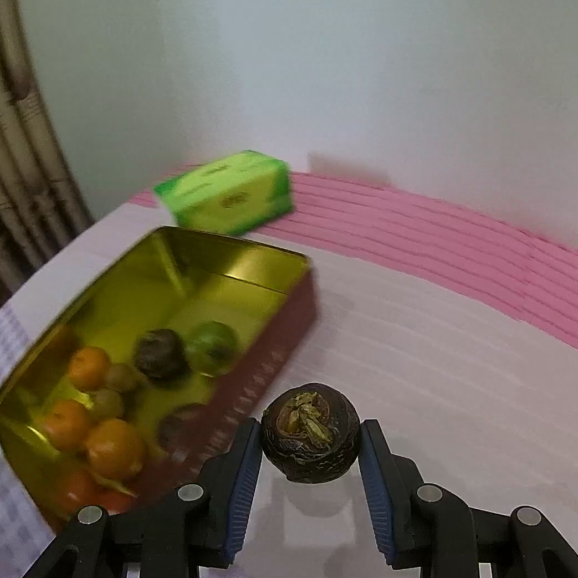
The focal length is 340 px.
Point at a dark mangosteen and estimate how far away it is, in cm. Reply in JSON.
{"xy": [311, 444], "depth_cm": 10.6}
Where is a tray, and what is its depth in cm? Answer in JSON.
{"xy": [274, 352], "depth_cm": 21.3}
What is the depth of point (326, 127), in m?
0.368
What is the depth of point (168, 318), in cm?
27.6
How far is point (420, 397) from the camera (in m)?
0.208
